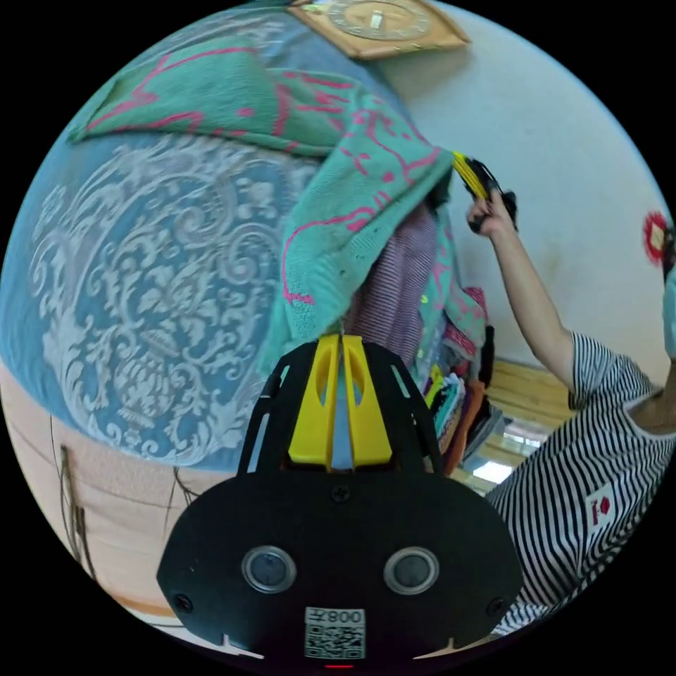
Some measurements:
Input: Depth to the spot at pixel (x=487, y=362), please. Answer in centimeters. Format: JSON
Output: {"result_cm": 124}
Input: Depth-wise, the spot at pixel (x=258, y=351) or the spot at pixel (x=205, y=277): which comes first? Format: JSON
Output: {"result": "spot at pixel (x=205, y=277)"}
Input: how far away is the spot at pixel (x=470, y=325) from the camera in this shot
Answer in centimeters. Format: JSON
Output: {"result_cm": 92}
